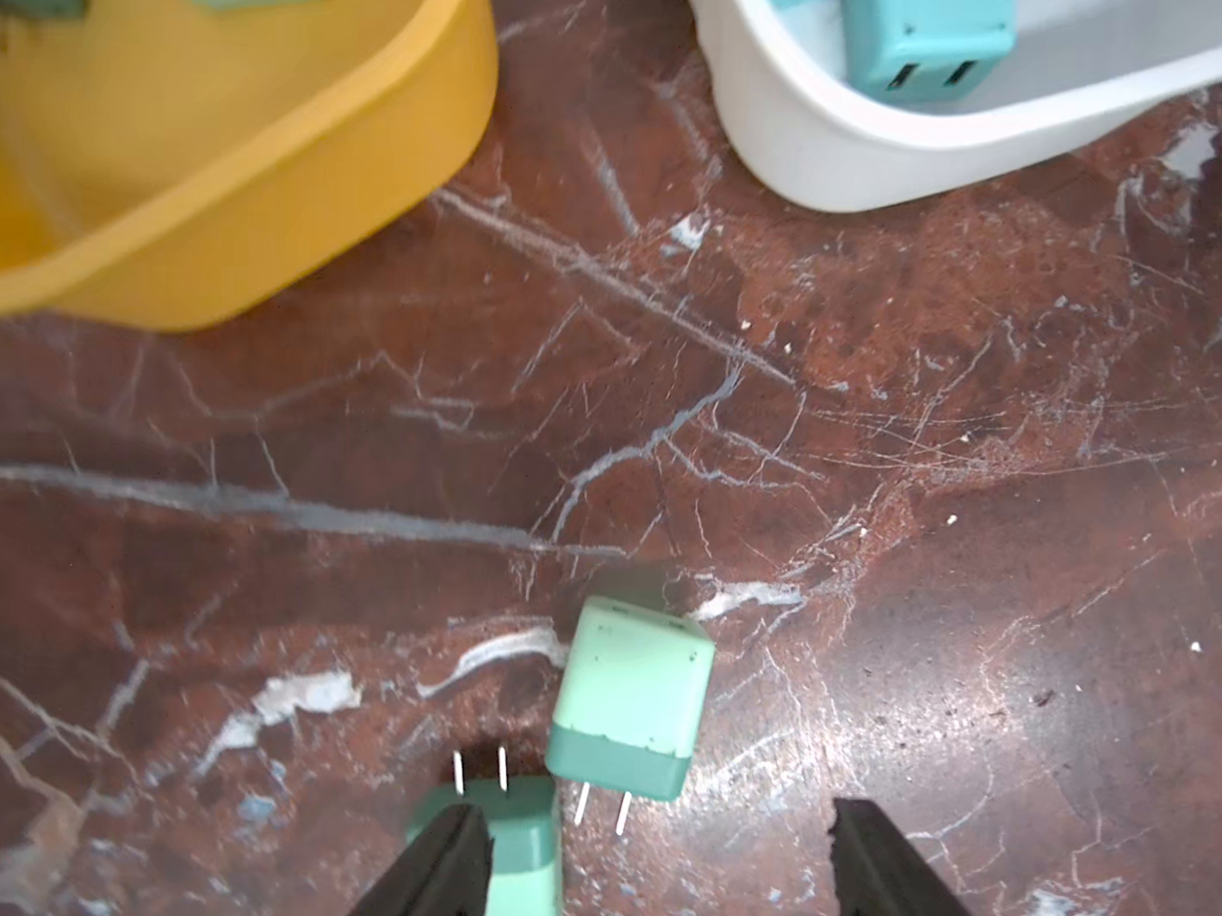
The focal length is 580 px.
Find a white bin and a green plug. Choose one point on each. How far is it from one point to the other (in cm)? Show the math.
White bin: pixel (1112, 49), depth ≈ 18.5 cm
Green plug: pixel (641, 655), depth ≈ 16.2 cm
Offset across the image ≈ 23.1 cm
Depth offset = 18.5 − 16.2 = 2.3 cm
Straight-line distance = √(offset across the image² + depth offset²) = √(23.1² + 2.3²) = 23.2 cm
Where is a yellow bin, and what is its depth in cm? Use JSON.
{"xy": [124, 168], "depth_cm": 17.1}
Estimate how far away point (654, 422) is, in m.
0.187
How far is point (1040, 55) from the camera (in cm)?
18.8
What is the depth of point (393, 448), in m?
0.182
